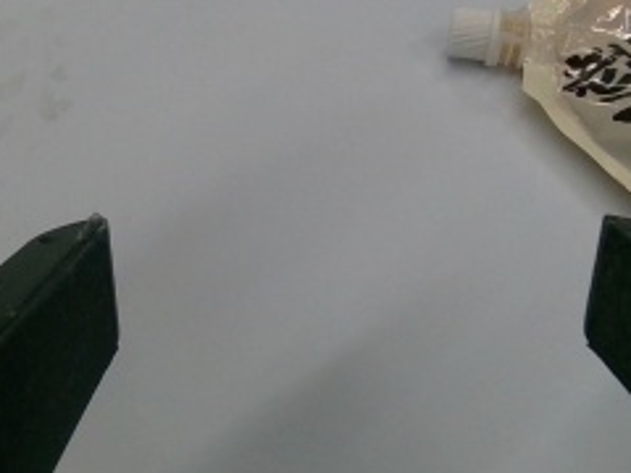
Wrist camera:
Where along the depth axis is the spot at x=350, y=321, counting from the camera?

0.162 metres.

Could you check which is nearer to the camera, the spot at x=280, y=206 or the spot at x=40, y=61?

The spot at x=280, y=206.

Find the depth of the spot at x=269, y=64.

0.224 metres.

What distance is the spot at x=448, y=40 from the camera at?

0.207 metres.

Depth reading at the spot at x=495, y=35?

0.198 metres.

what depth is the spot at x=595, y=405 at

0.144 metres.

Distance between the spot at x=448, y=40 and the spot at x=350, y=321 please

0.112 metres.

